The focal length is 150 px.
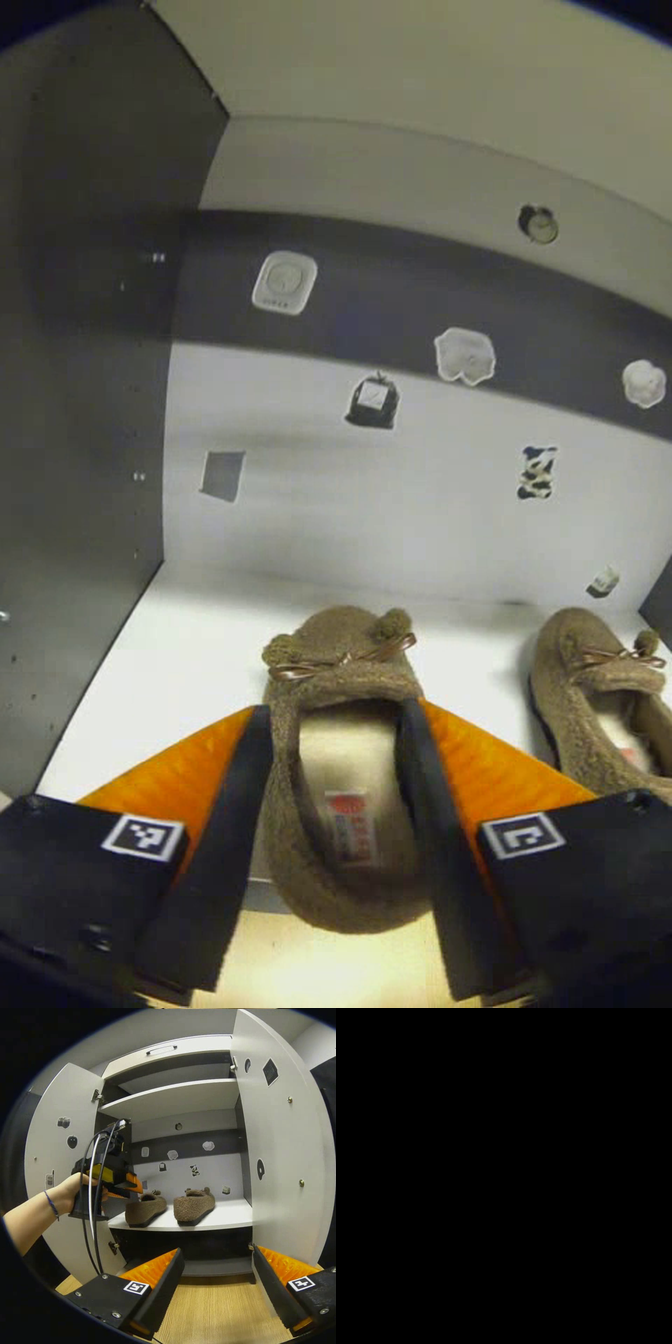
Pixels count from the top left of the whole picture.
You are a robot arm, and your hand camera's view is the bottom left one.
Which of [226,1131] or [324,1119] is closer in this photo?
[324,1119]

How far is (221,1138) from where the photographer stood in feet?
1.958

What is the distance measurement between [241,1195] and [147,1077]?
29.66 inches

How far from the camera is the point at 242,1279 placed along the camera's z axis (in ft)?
1.271

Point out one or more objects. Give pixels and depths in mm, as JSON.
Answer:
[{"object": "cabinet shelf", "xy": [223, 1220], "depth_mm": 379}]

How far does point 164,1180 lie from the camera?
2.290 feet

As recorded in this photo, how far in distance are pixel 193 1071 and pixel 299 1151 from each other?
0.629 metres

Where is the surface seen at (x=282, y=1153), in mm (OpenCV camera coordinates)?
(135, -34, 140)

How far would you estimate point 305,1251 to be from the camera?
0.082 m

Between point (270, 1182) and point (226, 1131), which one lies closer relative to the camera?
point (270, 1182)

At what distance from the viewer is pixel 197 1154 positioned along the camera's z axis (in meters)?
0.638

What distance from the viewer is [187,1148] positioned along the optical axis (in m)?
0.649

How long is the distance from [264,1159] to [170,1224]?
1.082 feet

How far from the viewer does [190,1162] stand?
652 millimetres

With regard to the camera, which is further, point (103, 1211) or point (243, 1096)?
point (103, 1211)

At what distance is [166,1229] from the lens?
41.4 cm

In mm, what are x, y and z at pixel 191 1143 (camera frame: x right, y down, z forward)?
(99, -162, 641)

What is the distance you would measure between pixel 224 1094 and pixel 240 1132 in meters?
0.179
